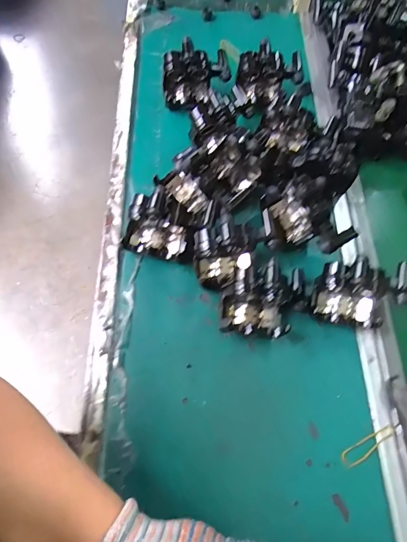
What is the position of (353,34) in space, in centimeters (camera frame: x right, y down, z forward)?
(22.2, -34.9, 55.9)

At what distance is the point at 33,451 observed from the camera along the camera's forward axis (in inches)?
9.84

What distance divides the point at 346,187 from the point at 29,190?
3.970 feet

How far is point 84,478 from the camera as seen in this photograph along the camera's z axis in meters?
0.246

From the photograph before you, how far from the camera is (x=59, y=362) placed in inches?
44.55

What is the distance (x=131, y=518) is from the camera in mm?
230

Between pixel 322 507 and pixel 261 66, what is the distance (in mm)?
514

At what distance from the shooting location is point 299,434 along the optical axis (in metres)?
0.363

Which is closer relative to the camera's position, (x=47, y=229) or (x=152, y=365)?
(x=152, y=365)

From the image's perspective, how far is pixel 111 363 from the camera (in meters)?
0.377

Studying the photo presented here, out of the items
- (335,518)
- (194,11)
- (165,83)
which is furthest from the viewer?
(194,11)

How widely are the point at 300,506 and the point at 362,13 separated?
2.217 ft

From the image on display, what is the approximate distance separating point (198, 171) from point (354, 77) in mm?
312

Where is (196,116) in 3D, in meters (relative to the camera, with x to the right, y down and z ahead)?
(-0.009, -0.188, 0.461)

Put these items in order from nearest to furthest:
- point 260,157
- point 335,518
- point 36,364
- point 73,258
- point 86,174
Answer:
point 335,518, point 260,157, point 36,364, point 73,258, point 86,174

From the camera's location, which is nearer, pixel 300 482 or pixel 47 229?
pixel 300 482

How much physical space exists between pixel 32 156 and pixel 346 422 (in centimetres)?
148.2

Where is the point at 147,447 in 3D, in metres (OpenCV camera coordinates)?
(-0.052, 0.164, 0.352)

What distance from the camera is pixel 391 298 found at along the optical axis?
0.393 meters

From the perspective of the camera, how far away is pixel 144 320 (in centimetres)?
40.5

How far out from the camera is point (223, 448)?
0.356 m

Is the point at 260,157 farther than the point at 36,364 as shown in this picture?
No

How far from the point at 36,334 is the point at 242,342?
890mm
